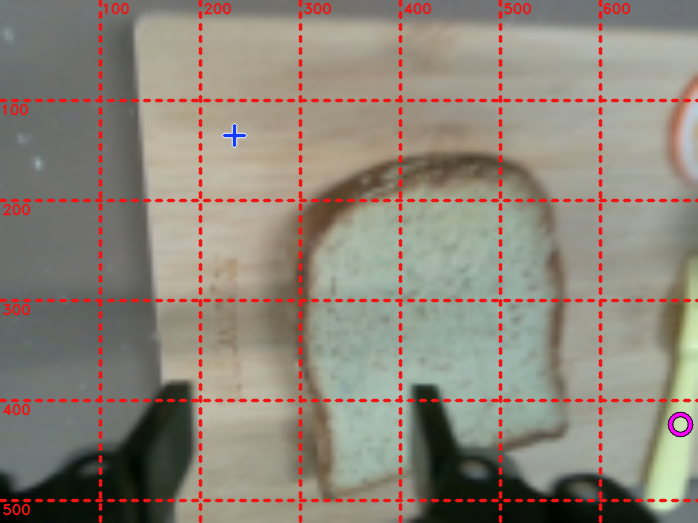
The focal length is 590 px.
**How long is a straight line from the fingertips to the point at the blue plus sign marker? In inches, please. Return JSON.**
{"answer_in": 3.8}

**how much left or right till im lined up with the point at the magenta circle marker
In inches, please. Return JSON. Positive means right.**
{"right_in": 7.2}

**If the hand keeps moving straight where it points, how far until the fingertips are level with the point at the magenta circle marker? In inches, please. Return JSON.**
{"answer_in": 4.9}

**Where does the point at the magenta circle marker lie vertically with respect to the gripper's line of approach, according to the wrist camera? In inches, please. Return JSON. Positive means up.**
{"up_in": -2.7}

